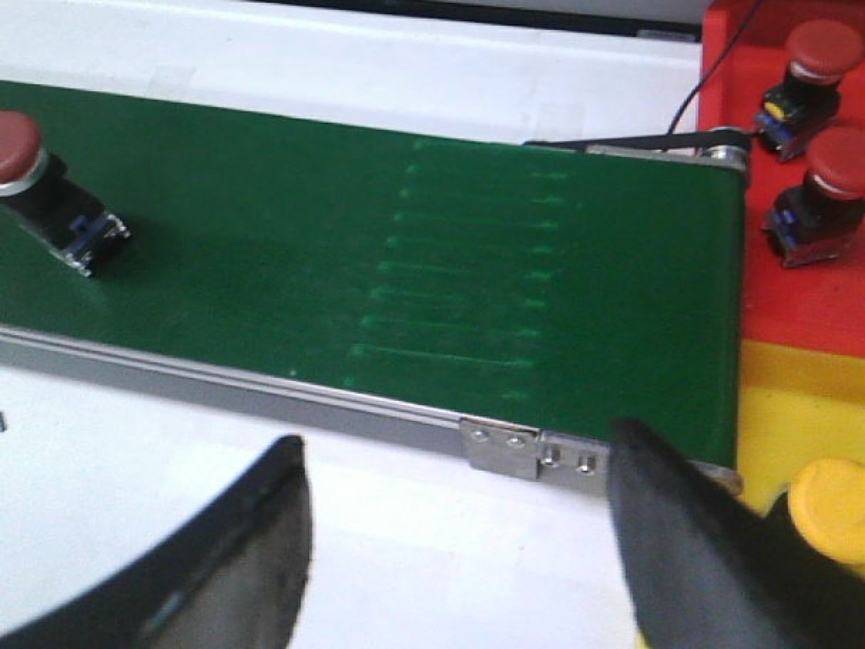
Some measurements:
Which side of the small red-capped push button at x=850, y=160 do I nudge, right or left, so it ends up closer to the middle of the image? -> right
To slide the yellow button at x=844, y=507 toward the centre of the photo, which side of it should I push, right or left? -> right
